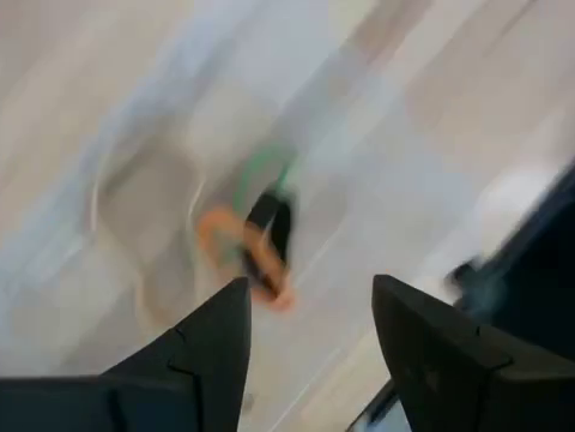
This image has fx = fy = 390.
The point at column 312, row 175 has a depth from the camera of 21.7 cm.
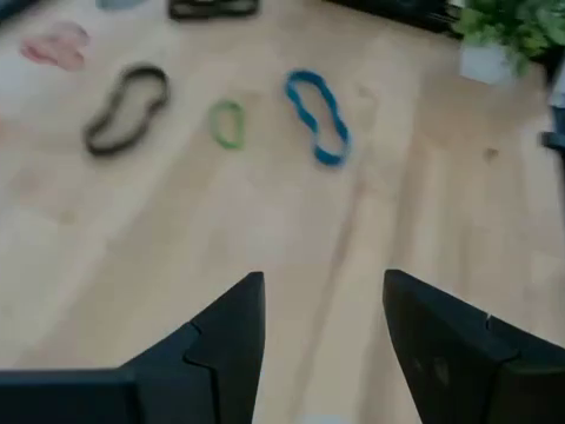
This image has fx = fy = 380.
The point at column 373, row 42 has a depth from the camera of 57.2 cm.
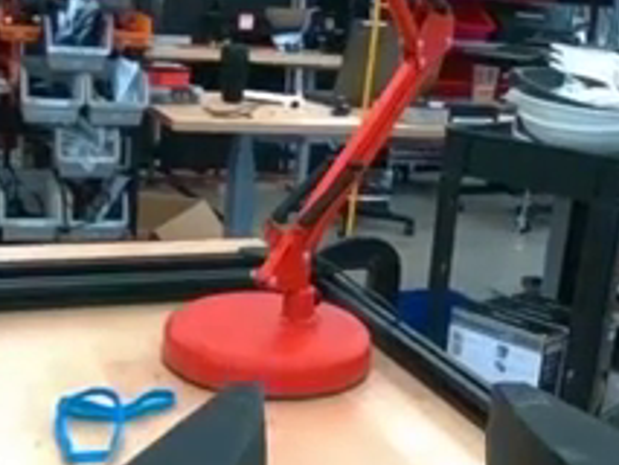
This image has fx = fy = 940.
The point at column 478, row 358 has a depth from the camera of 213.0 cm.
